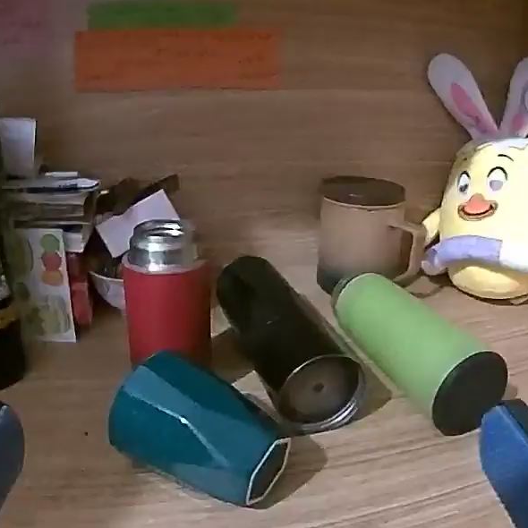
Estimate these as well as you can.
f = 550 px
Prompt: To shove the yellow chick plush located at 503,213 toward the middle of the image, which side of it do you press on, left or right?
Response: right

Prompt: After rotating the image 180 degrees, would the green tumbler located at 448,374 be shown higher than the yellow chick plush?
Response: yes

Prompt: Sliding the yellow chick plush straight sideways out of the frame, which way is the shorter trip, right or left?
Response: right

Prompt: If the green tumbler located at 448,374 shifted slightly right in the frame, would the horizontal distance between the green tumbler located at 448,374 and the mug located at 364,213 shrink?
Response: no

Prompt: If the yellow chick plush were perfectly sharp in this shot, would any blur on the green tumbler located at 448,374 come from it being in front of the focus or behind the focus?
Response: in front of the focus

Prompt: If a person looks straight into the lens, is the green tumbler located at 448,374 on their left side relative to the mug?
Response: yes

